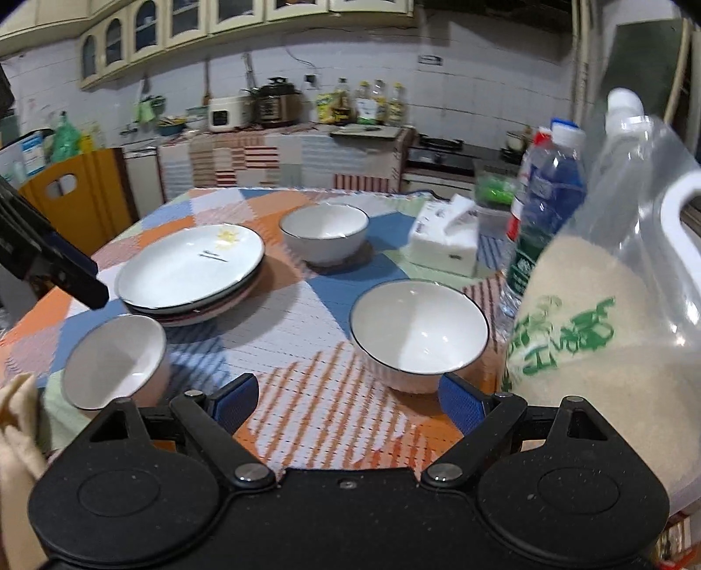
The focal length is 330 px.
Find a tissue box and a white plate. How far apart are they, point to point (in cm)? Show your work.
Tissue box: at (444, 234), depth ≈ 41.4 cm
White plate: at (171, 274), depth ≈ 40.9 cm
Gap across the image ≈ 37.4 cm
Depth gap = 41.4 - 40.9 = 0.5 cm
Total distance = sqrt(gap across the image^2 + depth gap^2) = sqrt(37.4^2 + 0.5^2) = 37.4 cm
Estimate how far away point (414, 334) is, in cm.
30.7
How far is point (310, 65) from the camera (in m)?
1.440
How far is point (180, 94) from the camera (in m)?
1.663
